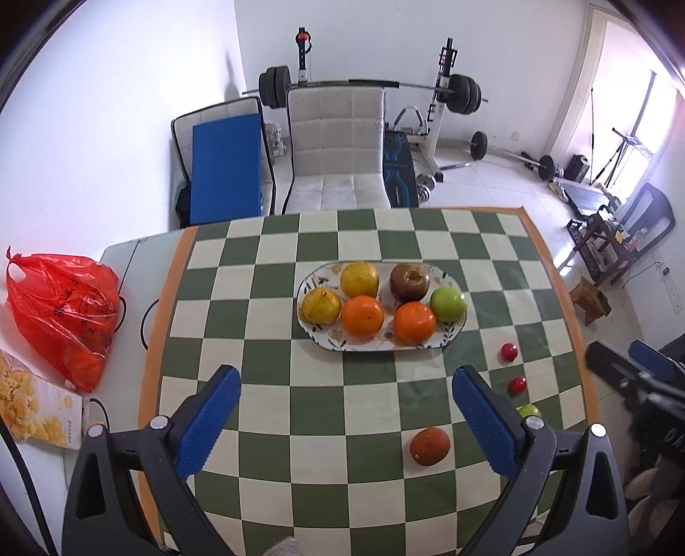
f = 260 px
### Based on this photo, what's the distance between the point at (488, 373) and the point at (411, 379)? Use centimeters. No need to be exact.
14

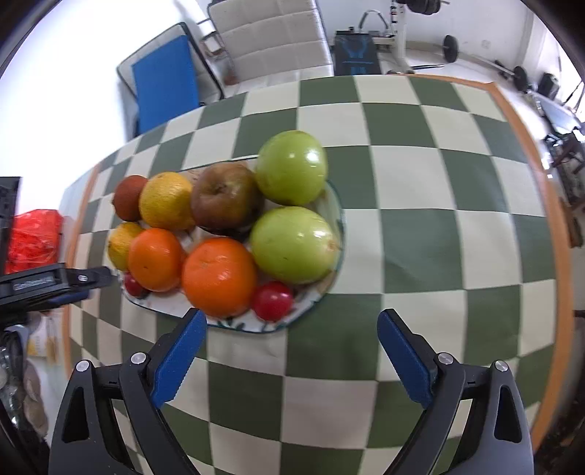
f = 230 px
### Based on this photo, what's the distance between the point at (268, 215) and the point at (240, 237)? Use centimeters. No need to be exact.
4

